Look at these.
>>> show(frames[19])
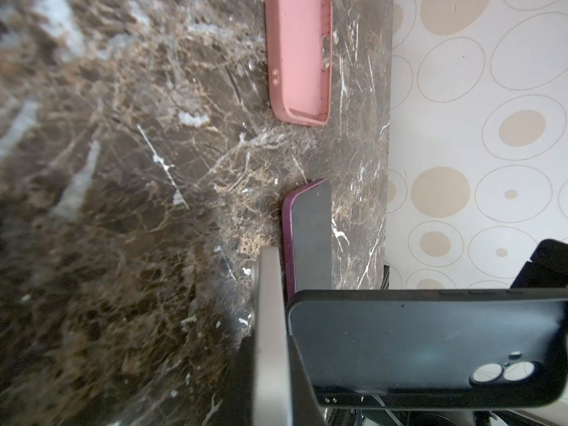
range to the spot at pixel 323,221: 20.2 cm.
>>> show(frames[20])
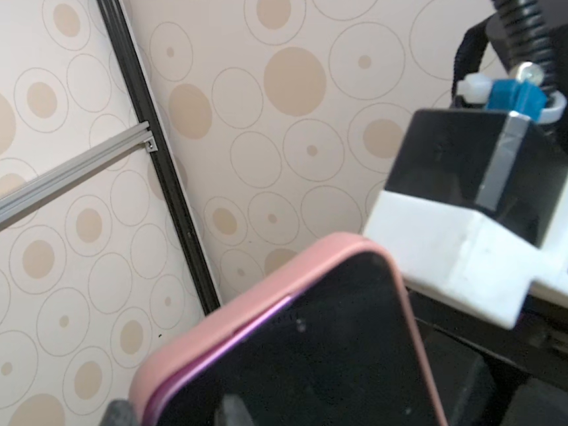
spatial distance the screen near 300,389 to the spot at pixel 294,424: 0.8 cm.
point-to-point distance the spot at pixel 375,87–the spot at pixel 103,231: 51.5 cm.
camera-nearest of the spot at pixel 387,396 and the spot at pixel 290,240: The spot at pixel 387,396.
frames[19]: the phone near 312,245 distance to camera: 18.9 cm.
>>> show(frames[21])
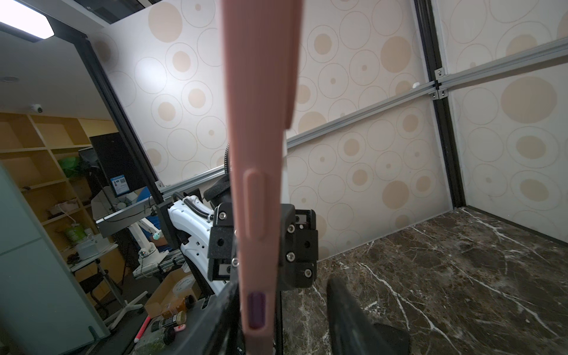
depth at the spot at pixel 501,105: 53.4 cm.
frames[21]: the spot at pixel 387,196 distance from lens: 76.2 cm.
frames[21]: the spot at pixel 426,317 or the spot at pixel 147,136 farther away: The spot at pixel 147,136.
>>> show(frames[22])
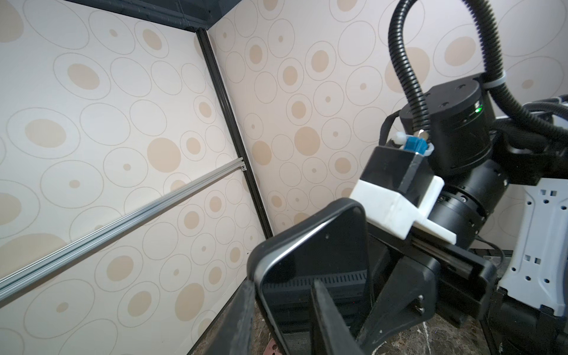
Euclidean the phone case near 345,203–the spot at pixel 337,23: 66.2 cm.
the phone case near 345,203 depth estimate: 11.1 cm.
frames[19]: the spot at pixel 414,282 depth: 61.5 cm.
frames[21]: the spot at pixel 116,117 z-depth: 64.4 cm.
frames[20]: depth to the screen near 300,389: 11.2 cm.
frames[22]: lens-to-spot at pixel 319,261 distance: 11.0 cm.
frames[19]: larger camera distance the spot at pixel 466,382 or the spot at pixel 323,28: The spot at pixel 323,28.
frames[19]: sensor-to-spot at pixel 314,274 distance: 19.8 cm.
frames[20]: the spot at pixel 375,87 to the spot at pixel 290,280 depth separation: 57.8 cm.
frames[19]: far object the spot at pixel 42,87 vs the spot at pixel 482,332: The spot at pixel 482,332.
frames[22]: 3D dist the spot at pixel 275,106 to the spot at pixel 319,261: 73.0 cm.
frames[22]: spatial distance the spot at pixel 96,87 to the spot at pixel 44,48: 10.3 cm.
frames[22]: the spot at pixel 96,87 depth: 51.6 cm.
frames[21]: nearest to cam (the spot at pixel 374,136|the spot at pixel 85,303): The spot at pixel 374,136.
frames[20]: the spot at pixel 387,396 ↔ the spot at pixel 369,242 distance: 4.1 cm.
